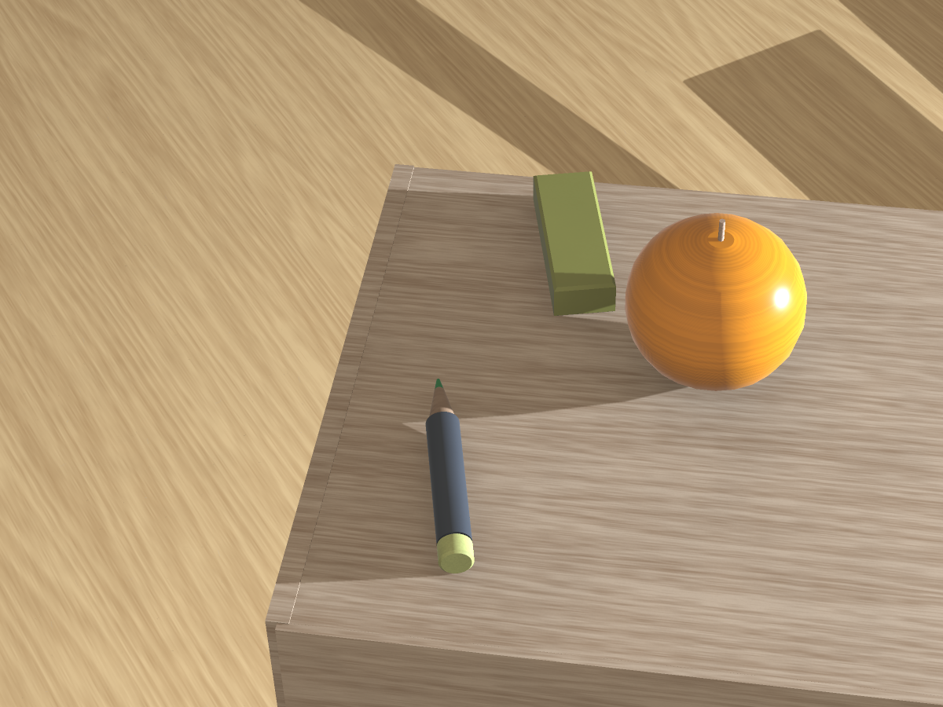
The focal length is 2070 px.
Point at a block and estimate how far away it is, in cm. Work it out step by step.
Position in the image: (574, 243)
Endpoints: (542, 248), (605, 237)
Span in the image = √((605 − 542)² + (248 − 237)²) = 64 px
True span ≈ 2.9 cm
Distance = focal length × true span / span in the image = 2070 × 2.9 / 64 = 93.8 cm
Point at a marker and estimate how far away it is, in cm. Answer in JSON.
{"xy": [449, 486], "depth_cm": 84.0}
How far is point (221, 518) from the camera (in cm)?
278.1
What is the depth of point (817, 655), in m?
0.793
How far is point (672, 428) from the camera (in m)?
0.880
